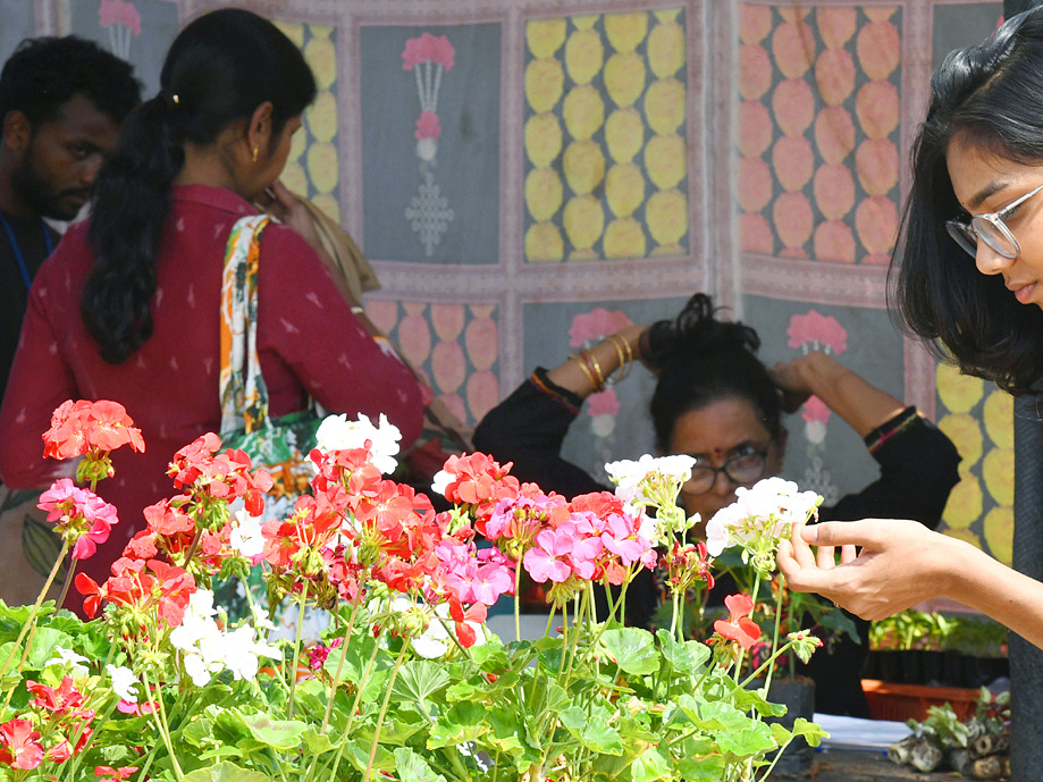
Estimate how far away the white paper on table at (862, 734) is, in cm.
734.9
